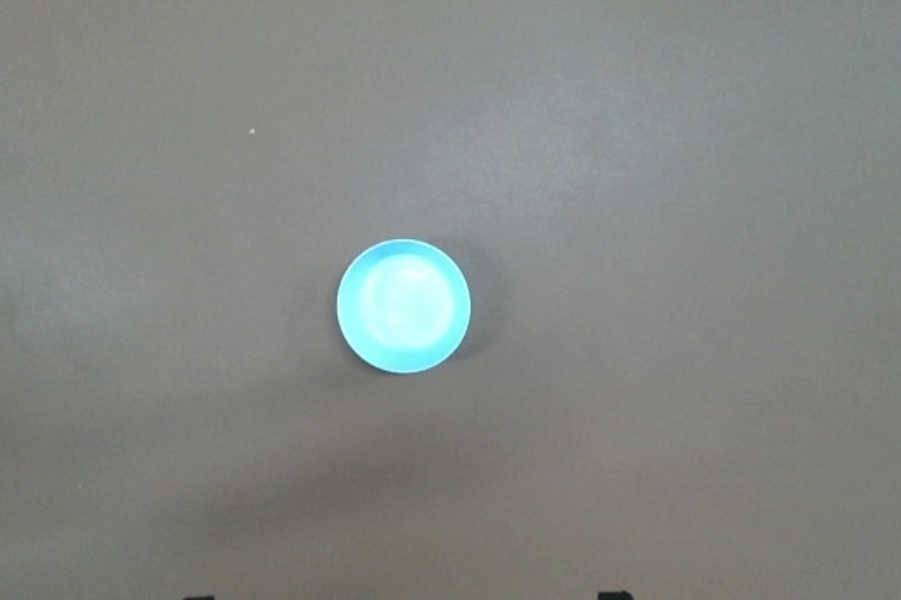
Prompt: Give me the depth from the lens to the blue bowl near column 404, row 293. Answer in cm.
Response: 60.8 cm.

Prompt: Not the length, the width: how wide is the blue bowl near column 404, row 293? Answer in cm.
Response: 12.1 cm.

